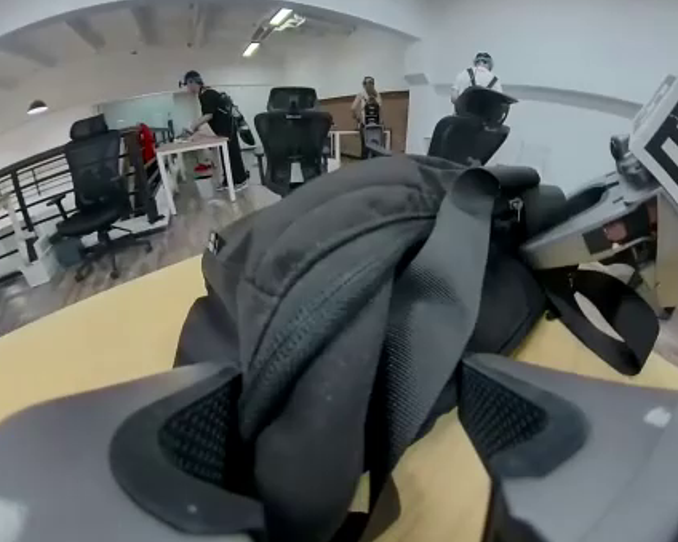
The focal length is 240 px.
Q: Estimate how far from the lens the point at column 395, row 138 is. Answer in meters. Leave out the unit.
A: 4.035
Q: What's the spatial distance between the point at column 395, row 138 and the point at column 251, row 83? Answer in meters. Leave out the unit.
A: 4.366
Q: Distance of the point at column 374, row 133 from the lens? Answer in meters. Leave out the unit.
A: 3.555
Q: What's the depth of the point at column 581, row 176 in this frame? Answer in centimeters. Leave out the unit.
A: 183.0
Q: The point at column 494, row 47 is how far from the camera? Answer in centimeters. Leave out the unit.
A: 184.5
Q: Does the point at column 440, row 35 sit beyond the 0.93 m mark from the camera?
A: Yes
